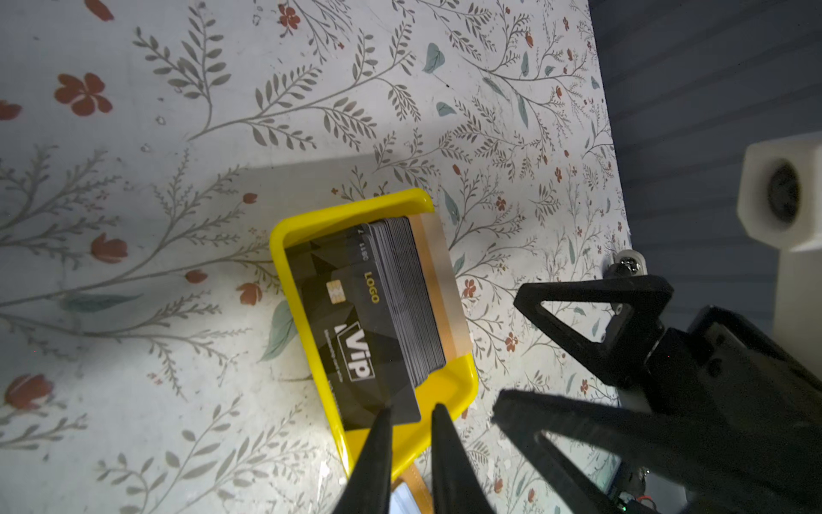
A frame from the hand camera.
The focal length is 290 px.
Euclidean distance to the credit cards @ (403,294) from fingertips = 6.7 cm.
